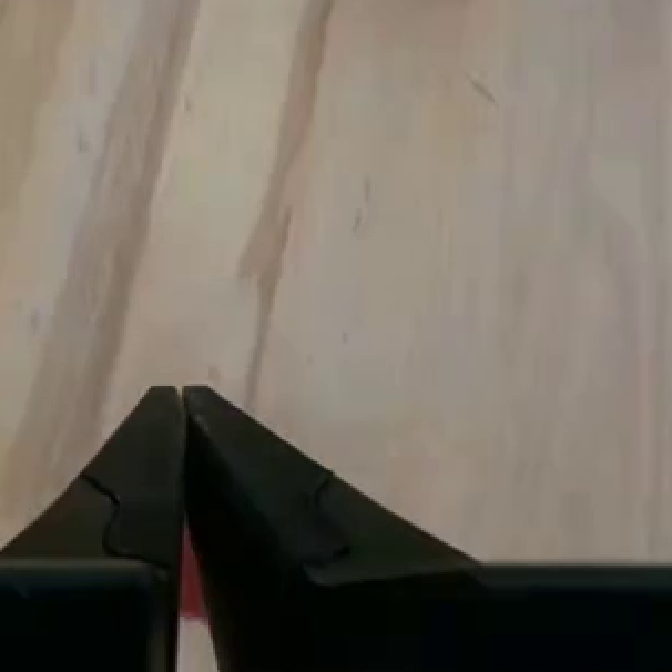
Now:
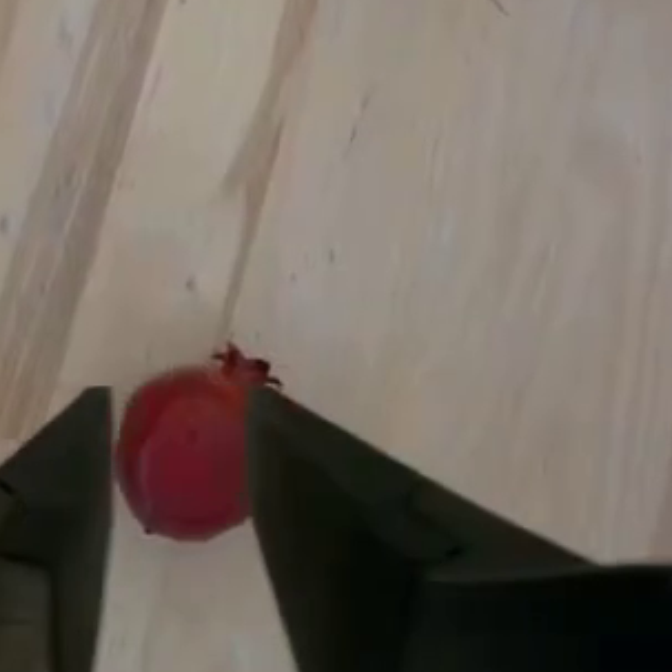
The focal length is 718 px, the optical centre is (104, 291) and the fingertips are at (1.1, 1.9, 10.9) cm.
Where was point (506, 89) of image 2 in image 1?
[501, 173]
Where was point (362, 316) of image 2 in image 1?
[378, 392]
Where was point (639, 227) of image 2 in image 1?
[642, 297]
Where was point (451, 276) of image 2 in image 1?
[462, 349]
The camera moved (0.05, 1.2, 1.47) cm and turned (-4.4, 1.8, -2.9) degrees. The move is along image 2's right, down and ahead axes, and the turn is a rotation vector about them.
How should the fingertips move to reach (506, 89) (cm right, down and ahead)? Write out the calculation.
Same point in image 1: (501, 173)
Lens distortion: small
With the camera's turn undone = (501, 173) rotated by (4.4, -1.8, 2.9) degrees = (484, 138)
Parallax in y = 138 − 89 = 49 px
Pixels from centre = 138 − 291 = -153 px
Depth = (focal length × move down − pixels from centre × move ahead) ÷ parallax = (718 × 1.2 − (-153) × 1.47) ÷ 49 = (861.6 − (-224.91)) ÷ 49 = 1086.51 ÷ 49 = 22.2 cm
Right of the camera ≈ 12.6 cm
Down from the camera ≈ -6.3 cm
From the fingertips = (right, down, depth) − fingertips = (12.6, -6.3, 22.2) − (1.1, 1.9, 10.9) = (11.5, -8.2, 11.3) cm
Would closing now pinch that exact spot? no
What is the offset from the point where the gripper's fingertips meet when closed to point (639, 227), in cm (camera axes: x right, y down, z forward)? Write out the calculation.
Same point in image 1: (642, 297)
Lens distortion: small
With the camera's turn undone = (642, 297) rotated by (4.4, -1.8, 2.9) degrees = (608, 268)
Parallax in y = 268 − 227 = 41 px
Pixels from centre = 268 − 291 = -23 px
Depth = (focal length × move down − pixels from centre × move ahead) ÷ parallax = (718 × 1.2 − (-23) × 1.47) ÷ 41 = (861.6 − (-33.81)) ÷ 41 = 895.41 ÷ 41 = 21.8 cm
Right of the camera ≈ 16.5 cm
Down from the camera ≈ -2.0 cm
From the fingertips = (right, down, depth) − fingertips = (16.5, -2.0, 21.8) − (1.1, 1.9, 10.9) = (15.4, -3.9, 10.9) cm
Would closing now pinch that exact spot? no
